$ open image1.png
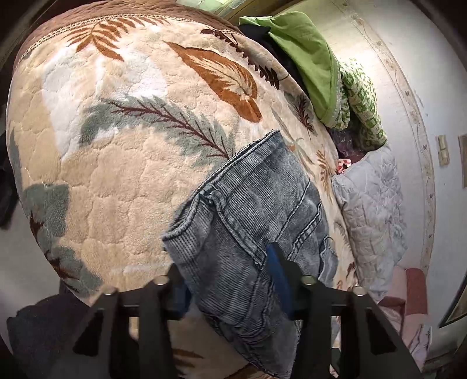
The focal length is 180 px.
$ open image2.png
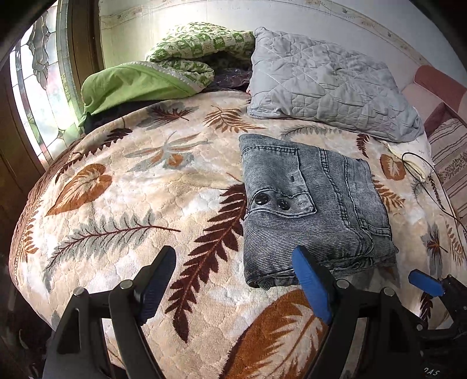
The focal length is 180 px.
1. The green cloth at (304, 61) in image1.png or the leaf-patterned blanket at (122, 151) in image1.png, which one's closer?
the leaf-patterned blanket
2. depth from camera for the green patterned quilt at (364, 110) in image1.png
about 16.7 inches
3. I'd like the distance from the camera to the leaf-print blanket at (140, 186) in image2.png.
about 9.9 inches
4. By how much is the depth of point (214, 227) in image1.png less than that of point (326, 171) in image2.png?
4.7 inches
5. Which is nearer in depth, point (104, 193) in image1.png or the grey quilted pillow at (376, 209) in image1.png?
point (104, 193) in image1.png
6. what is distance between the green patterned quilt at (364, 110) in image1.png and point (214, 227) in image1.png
about 25.3 inches
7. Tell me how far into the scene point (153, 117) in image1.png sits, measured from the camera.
about 4.7 inches
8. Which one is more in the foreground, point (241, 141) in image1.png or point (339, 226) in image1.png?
point (241, 141) in image1.png
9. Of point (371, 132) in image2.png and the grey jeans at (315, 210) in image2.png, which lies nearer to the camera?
the grey jeans at (315, 210) in image2.png
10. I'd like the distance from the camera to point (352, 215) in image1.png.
about 19.9 inches
